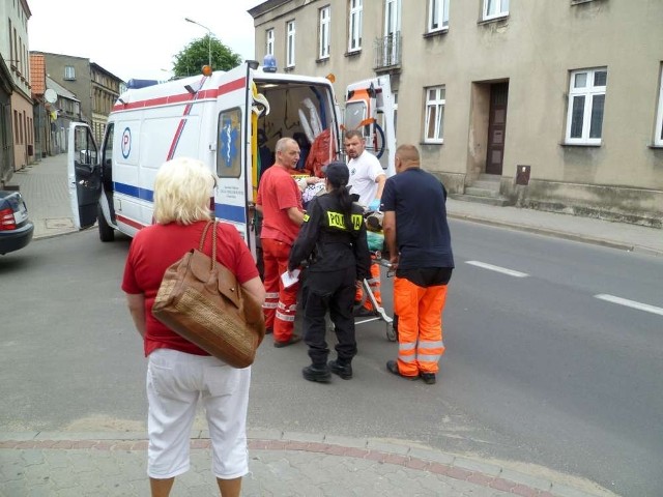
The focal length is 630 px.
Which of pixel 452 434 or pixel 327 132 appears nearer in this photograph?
pixel 452 434

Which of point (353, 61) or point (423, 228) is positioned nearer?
point (423, 228)

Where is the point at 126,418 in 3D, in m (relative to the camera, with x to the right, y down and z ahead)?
(-1.32, 1.10, 4.04)

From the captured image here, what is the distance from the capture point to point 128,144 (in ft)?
31.0

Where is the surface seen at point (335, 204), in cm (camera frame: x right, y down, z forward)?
(3, -33, 471)

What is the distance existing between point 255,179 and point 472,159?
13726mm

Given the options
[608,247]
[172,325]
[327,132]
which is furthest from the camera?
[608,247]

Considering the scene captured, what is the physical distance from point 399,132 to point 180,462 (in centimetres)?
2025

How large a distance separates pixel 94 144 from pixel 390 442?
854 cm

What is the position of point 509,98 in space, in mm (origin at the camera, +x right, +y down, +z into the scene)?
(4853, -4089, 17141)

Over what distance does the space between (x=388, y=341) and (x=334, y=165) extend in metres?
1.93

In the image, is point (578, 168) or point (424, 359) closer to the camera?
point (424, 359)

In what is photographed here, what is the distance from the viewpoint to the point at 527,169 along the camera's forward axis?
16688 mm

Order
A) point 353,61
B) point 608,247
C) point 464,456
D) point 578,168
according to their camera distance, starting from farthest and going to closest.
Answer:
point 353,61, point 578,168, point 608,247, point 464,456

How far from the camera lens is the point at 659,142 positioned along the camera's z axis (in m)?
13.5

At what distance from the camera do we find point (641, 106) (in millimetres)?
13695

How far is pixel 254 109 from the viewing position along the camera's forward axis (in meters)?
5.96

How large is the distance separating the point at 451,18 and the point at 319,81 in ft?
44.0

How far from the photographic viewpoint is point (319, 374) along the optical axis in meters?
4.78

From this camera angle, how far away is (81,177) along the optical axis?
1025 cm

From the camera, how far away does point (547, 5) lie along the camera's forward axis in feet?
52.0

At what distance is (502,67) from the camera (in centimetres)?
1742

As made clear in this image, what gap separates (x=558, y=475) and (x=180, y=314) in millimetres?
2351
